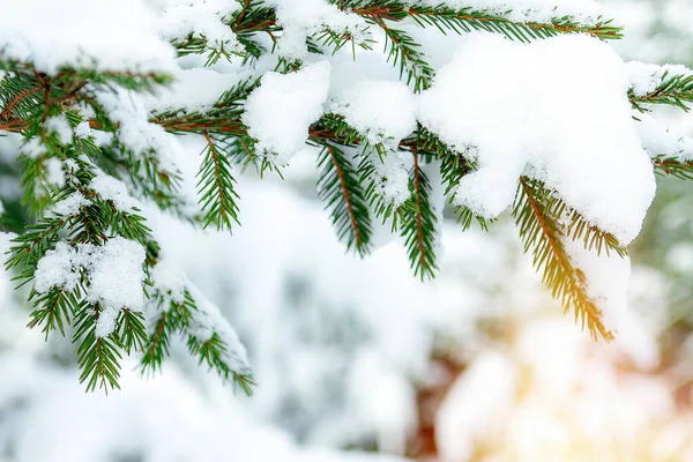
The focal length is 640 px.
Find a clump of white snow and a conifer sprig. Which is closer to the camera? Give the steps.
Clump of white snow: at (544, 126), depth ≈ 38.0 cm
Conifer sprig: at (554, 255), depth ≈ 43.1 cm
Compare the depths: 38.0 < 43.1
Closer to the camera: clump of white snow
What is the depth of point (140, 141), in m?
0.357
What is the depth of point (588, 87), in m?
0.384
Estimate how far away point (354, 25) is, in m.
0.373
